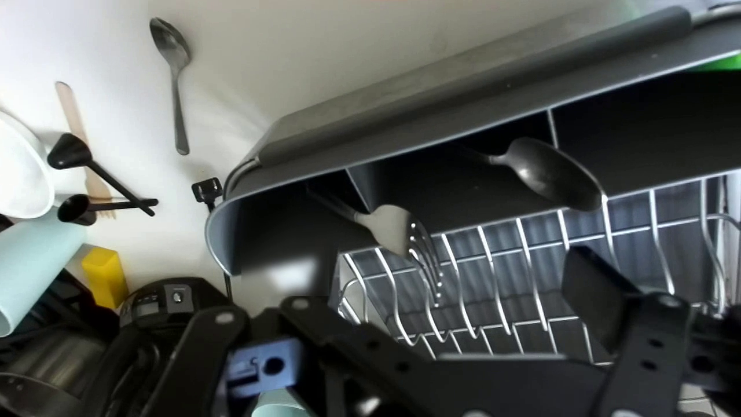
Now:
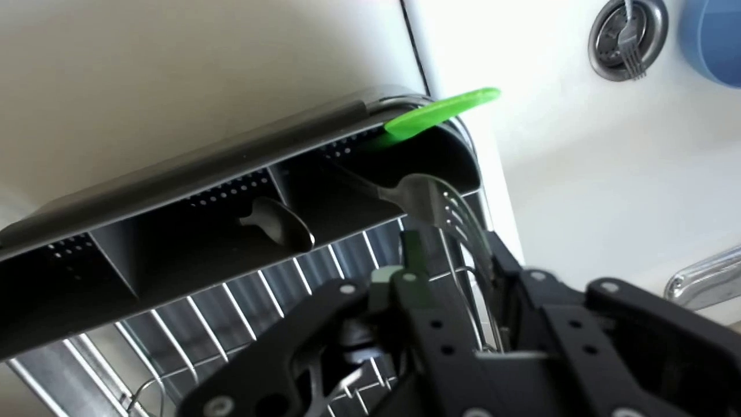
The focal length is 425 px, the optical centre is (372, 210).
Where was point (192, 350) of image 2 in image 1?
[395, 260]
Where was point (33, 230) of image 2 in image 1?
[292, 158]
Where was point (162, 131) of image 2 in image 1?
[379, 41]
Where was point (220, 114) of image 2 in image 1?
[441, 20]
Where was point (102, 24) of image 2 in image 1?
out of view
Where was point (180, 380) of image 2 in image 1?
[382, 282]
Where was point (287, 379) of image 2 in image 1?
on the gripper
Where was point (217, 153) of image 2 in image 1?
[474, 84]
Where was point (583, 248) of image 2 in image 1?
out of view
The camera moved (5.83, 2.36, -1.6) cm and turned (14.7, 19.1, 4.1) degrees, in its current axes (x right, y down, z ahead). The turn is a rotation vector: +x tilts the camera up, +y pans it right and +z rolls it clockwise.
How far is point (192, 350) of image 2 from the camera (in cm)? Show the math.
Same point in image 1: (395, 260)
Lens distortion: small
Corrected for the turn = (395, 260) rotated by (-14.7, -19.1, -4.1) degrees = (254, 385)
Disparity in x = 254 - 192 = 62 px
Pixels from centre = 254 - 372 = -118 px
Depth = (focal length * move right - pixels from centre * move ahead) / disparity = (425 * 5.83 - (-118) * (-1.6)) / 62 = (2477.75 - 188.8) / 62 = 2288.95 / 62 = 36.9 cm
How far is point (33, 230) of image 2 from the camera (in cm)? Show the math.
Same point in image 1: (292, 158)
Lens distortion: small
Corrected for the turn = (292, 158) rotated by (-14.7, -19.1, -4.1) degrees = (128, 281)
Disparity in x = 128 - 33 = 95 px
Pixels from centre = 128 - 372 = -244 px
Depth = (focal length * move right - pixels from centre * move ahead) / disparity = (425 * 5.83 - (-244) * (-1.6)) / 95 = (2477.75 - 390.4) / 95 = 2087.35 / 95 = 22.0 cm
